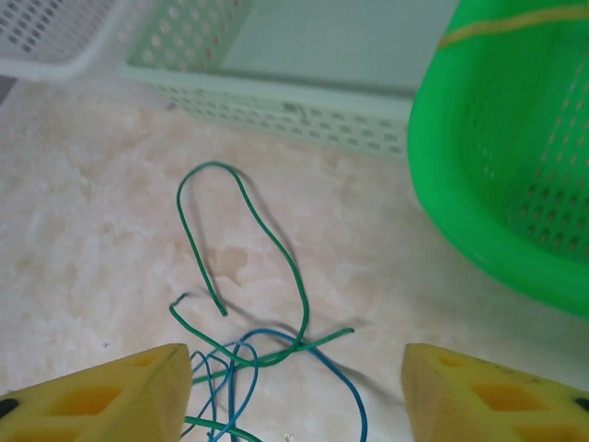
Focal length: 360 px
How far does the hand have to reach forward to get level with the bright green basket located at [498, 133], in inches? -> That'd be 4.8 inches.
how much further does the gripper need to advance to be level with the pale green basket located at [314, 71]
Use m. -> The pale green basket located at [314, 71]: 0.260 metres.
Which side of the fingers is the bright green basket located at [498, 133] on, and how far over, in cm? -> 10.7 centimetres to the right, approximately.
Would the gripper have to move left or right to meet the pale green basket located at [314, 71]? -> The answer is right.
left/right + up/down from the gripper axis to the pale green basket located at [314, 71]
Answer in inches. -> Move 0.7 inches to the right and 2.2 inches up.
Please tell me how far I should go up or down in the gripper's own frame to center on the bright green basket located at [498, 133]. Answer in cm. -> You'd move 3.3 centimetres up.
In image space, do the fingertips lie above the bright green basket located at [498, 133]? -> No.
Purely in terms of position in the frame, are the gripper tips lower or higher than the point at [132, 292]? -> The gripper tips are lower in the frame.
